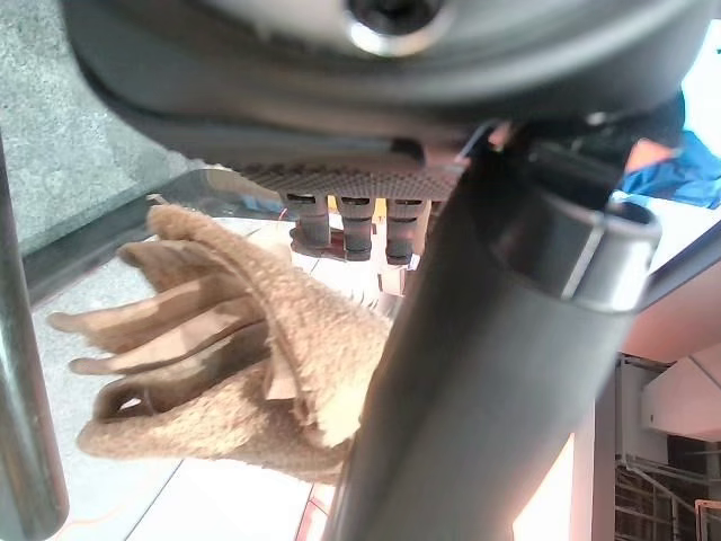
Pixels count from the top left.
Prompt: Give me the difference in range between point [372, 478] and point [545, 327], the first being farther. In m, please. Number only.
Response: 0.022

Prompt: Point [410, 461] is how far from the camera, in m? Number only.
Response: 0.078

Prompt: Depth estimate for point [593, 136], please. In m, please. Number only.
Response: 0.051

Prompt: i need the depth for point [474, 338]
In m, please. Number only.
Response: 0.066

